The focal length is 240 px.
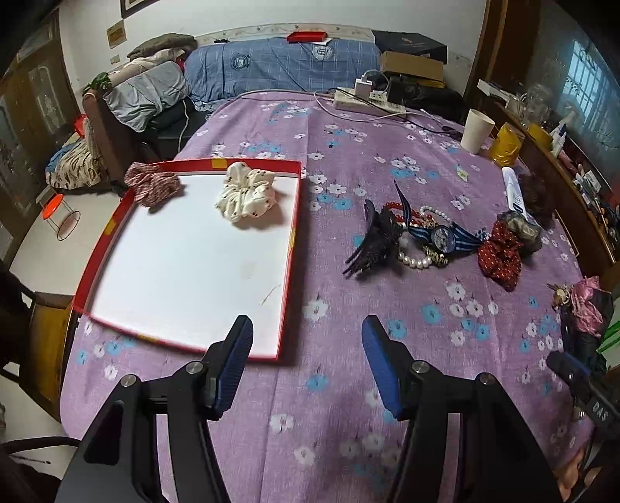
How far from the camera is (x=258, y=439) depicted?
0.163m

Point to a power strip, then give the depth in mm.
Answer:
[368, 101], 483 mm

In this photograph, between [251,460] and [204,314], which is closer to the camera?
[251,460]

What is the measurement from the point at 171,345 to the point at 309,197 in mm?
253

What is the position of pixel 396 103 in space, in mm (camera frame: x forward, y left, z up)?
(485, -226, 401)

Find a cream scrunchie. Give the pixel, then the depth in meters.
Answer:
(246, 195), 0.265 meters

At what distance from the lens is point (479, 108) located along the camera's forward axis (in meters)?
0.911

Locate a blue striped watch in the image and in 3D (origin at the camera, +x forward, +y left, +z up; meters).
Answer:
[442,234], at (0.270, -0.171, 0.031)

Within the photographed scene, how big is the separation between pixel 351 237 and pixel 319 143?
22.3cm

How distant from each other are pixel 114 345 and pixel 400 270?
1.138ft

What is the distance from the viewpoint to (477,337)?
8.57 inches

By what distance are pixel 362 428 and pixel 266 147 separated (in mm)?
437

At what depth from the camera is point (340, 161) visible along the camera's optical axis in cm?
37.3

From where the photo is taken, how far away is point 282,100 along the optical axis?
1.739 feet

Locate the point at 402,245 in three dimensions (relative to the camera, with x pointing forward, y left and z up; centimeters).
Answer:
(28.5, -11.8, 1.7)

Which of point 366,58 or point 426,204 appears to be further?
point 366,58

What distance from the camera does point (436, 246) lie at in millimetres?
264

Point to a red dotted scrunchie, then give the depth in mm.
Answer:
(500, 257), 260 mm

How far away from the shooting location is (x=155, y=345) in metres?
0.201

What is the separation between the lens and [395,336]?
22.2cm

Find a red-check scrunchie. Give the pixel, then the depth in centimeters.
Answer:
[153,188], 27.5 centimeters

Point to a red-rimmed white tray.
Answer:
(291,216)

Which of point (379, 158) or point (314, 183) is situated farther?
point (379, 158)
